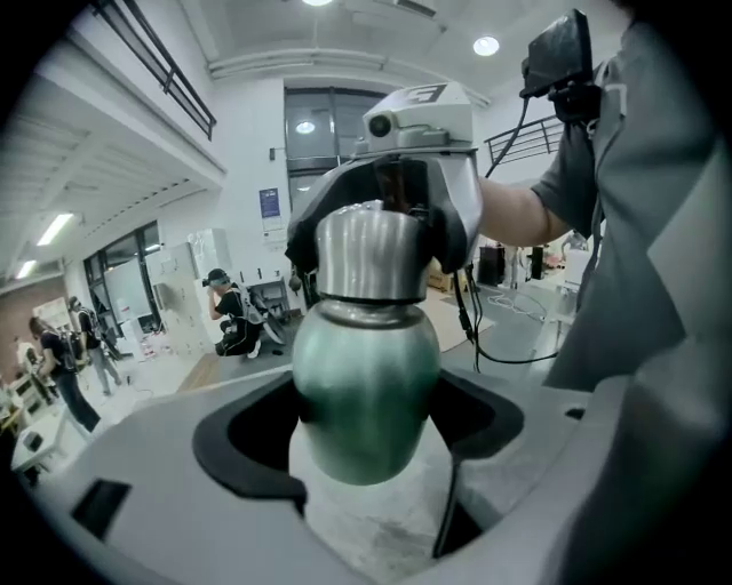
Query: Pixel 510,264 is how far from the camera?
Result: 3.21m
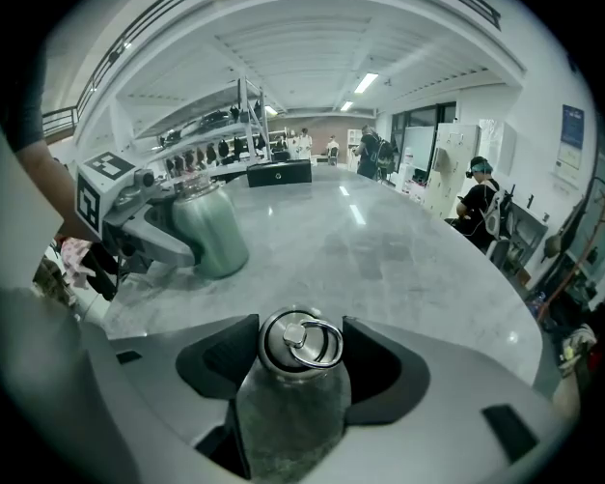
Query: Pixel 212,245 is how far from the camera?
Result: 0.15m
